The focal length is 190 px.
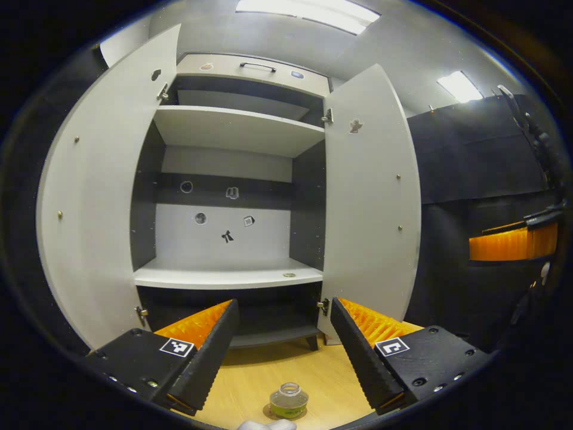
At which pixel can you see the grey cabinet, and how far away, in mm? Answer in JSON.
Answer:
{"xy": [230, 196], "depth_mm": 638}

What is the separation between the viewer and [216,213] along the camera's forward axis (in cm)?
62.2

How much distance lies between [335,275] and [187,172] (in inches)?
22.62

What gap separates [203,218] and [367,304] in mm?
554

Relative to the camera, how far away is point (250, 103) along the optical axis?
0.53 m

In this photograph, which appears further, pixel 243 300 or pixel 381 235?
pixel 243 300

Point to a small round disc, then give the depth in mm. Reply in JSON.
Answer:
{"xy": [287, 275], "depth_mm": 479}

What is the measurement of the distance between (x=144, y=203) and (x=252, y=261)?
40.1 cm

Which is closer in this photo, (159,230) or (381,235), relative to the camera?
(381,235)

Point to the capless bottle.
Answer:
(286, 400)

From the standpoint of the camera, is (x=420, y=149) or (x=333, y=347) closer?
(x=333, y=347)

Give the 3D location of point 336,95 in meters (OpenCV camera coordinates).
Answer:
(0.137, -0.378, 0.427)

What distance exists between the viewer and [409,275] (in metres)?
0.24

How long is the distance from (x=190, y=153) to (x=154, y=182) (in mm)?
173

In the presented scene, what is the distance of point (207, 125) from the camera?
0.44m

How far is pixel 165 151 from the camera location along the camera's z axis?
52.9cm

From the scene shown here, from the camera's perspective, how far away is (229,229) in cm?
64.1

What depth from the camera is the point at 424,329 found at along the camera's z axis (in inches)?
2.56

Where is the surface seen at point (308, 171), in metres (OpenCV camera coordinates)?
(0.070, -0.158, 0.597)

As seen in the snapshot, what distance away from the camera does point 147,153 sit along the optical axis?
37.0 centimetres
